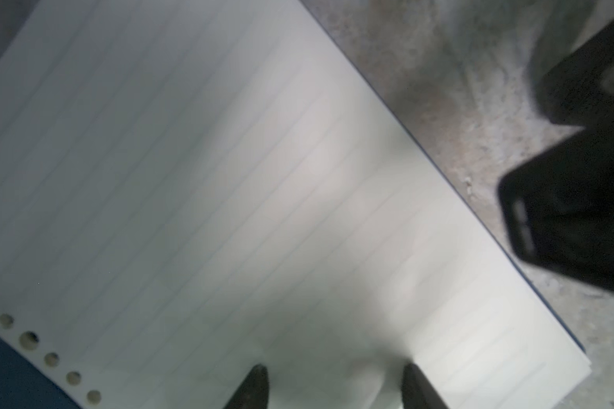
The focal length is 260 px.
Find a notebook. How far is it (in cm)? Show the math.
Location: (213, 218)
Edge pixels: (67, 395), (398, 122)
Size in pixels = √((398 − 67)² + (395 − 122)²) = 429 px
True size ≈ 15.4 cm
Depth = focal length × true size ÷ size in pixels = 260 × 15.4 ÷ 429 = 9.3 cm
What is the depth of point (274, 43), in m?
0.079
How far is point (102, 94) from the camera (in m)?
0.082
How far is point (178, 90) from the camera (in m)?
0.082
